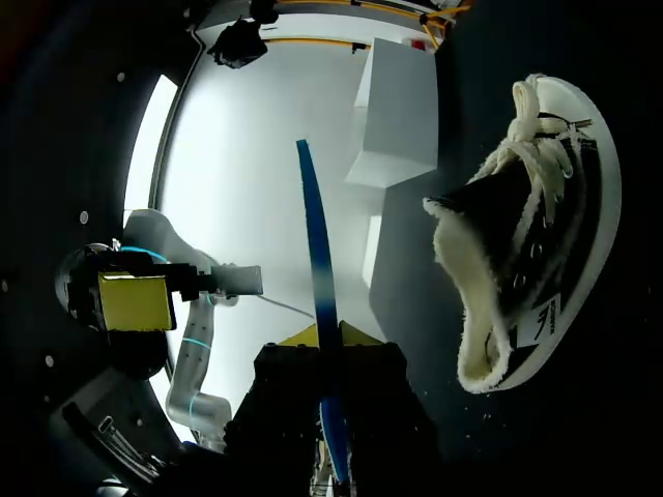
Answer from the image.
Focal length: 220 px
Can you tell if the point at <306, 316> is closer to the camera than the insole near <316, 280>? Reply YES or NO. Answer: NO
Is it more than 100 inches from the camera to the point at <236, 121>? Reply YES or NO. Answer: NO
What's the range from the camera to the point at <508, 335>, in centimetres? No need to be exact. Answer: Estimated at 9 centimetres.
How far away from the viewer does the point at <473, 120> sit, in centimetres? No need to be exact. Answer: 22 centimetres from the camera.
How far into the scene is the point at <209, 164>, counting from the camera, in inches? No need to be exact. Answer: I'd estimate 55 inches.
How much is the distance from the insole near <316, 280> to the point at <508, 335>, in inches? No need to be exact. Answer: The distance is about 4 inches.
